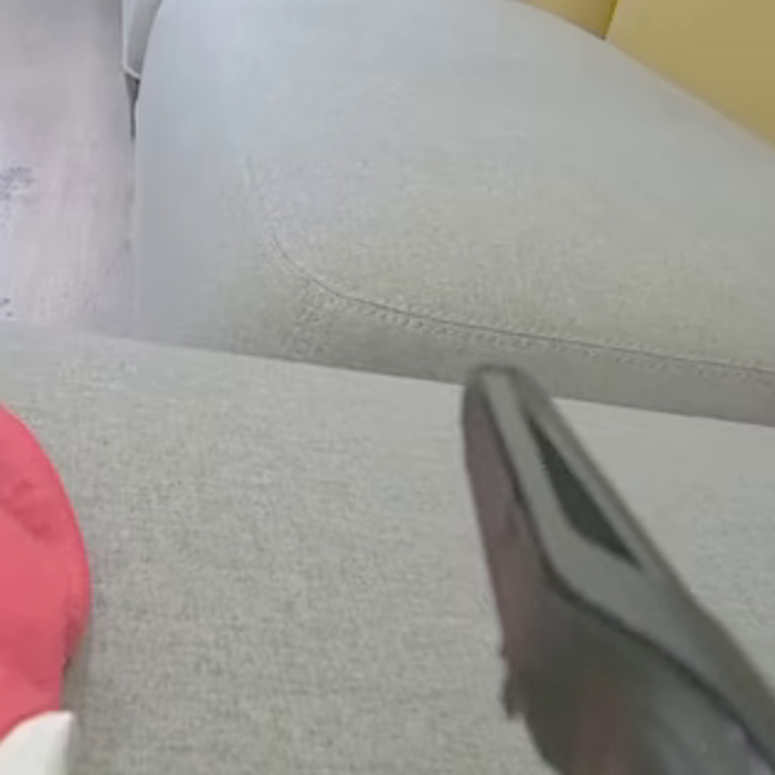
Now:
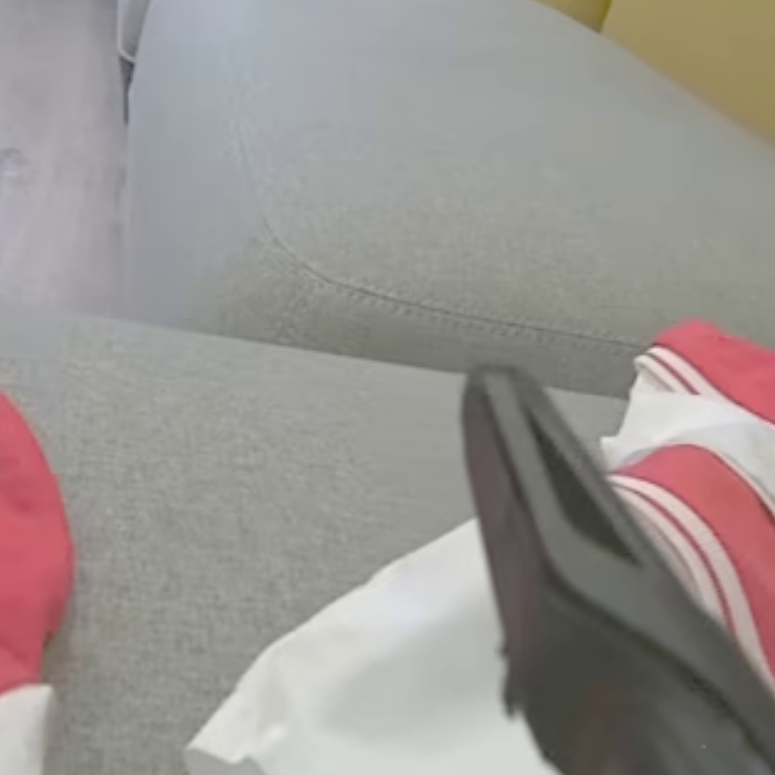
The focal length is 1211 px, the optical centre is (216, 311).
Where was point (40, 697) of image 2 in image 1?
[61, 723]
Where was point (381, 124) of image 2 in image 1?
[388, 137]
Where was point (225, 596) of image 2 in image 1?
[243, 616]
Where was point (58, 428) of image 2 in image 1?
[72, 450]
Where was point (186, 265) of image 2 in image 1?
[196, 281]
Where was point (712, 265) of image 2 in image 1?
[722, 271]
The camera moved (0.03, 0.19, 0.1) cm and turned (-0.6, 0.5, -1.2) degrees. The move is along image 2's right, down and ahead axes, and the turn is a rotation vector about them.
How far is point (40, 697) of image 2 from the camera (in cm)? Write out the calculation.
In image 1: (61, 723)
Lens distortion: small
With the camera's turn undone = (61, 723) rotated by (0.6, -0.5, 1.2) degrees = (42, 706)
Shift in y = 706 − 697 = 9 px, too small to triangulate
Depth ≈ 19.2 cm
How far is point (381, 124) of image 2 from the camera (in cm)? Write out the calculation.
In image 1: (388, 137)
Lens distortion: small
With the camera's turn undone = (388, 137) rotated by (0.6, -0.5, 1.2) degrees = (381, 128)
Shift in y = 128 − 124 = 4 px, too small to triangulate
Depth ≈ 79.7 cm
